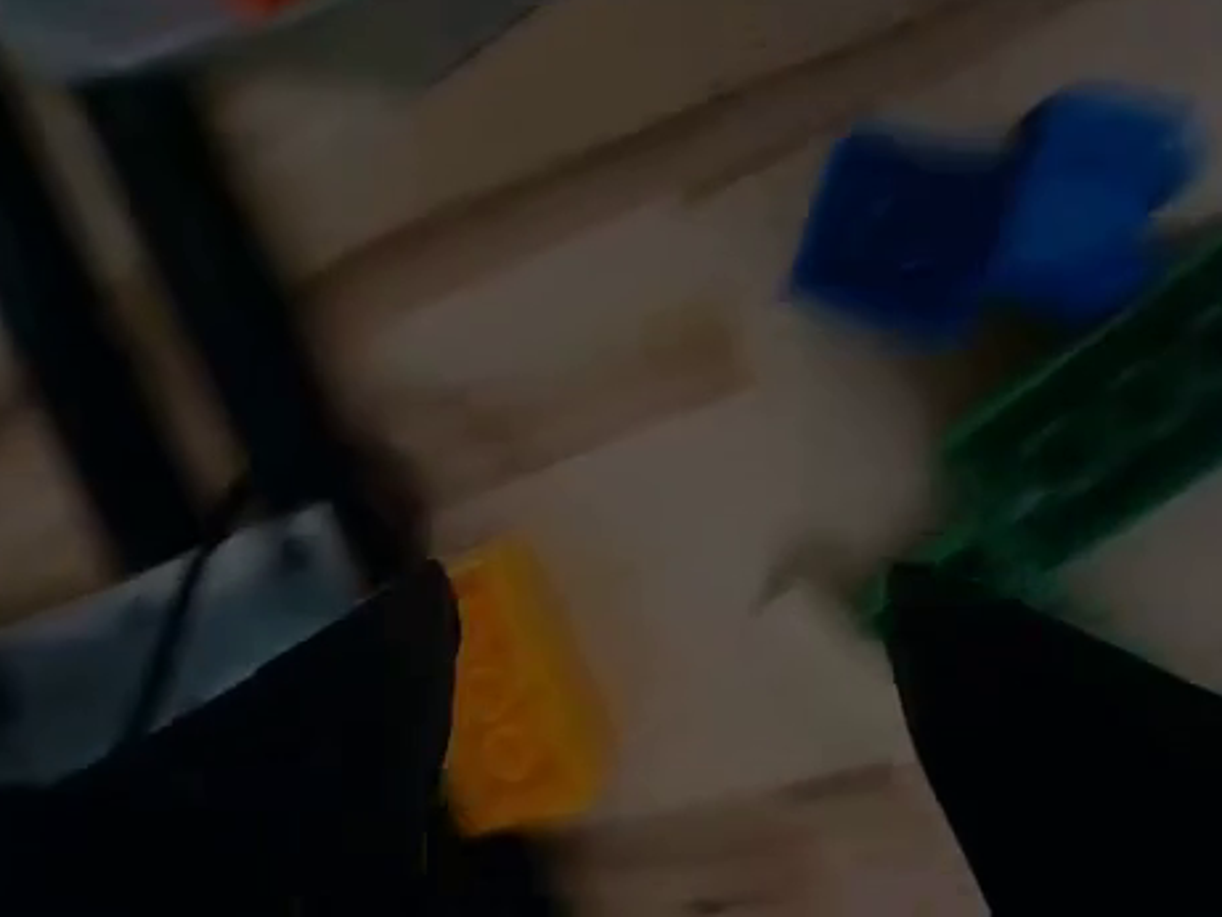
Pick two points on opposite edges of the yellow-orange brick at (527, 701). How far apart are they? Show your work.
Physical span ≈ 6.6 cm
Edges: (527, 547), (527, 830)
Apparent span = 830 - 547 = 283 px
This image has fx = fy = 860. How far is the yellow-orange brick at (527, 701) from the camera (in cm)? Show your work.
Distance from the camera = focal length × physical span / apparent span = 860 × 6.6 / 283 = 20.1 cm
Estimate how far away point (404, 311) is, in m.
0.21
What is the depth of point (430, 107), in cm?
19.5
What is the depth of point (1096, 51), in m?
0.15
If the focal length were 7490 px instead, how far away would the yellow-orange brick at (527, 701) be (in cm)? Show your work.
Distance from the camera = focal length × physical span / apparent span = 7490 × 6.6 / 283 = 174.7 cm
